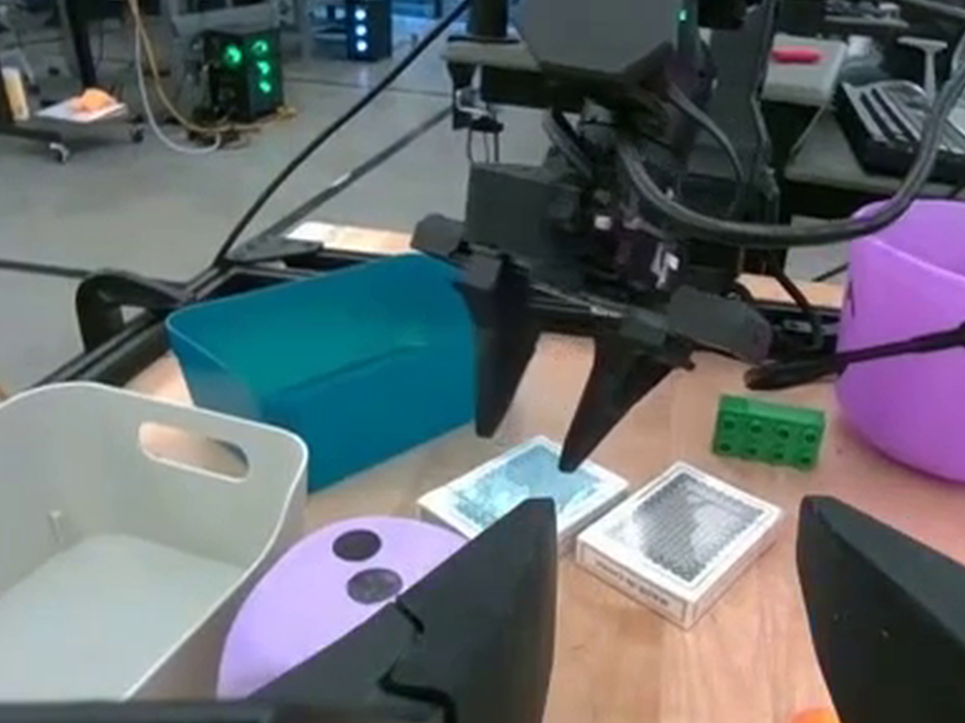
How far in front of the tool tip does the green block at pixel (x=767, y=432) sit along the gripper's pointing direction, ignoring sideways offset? ~354 mm
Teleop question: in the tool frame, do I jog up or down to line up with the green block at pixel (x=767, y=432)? down
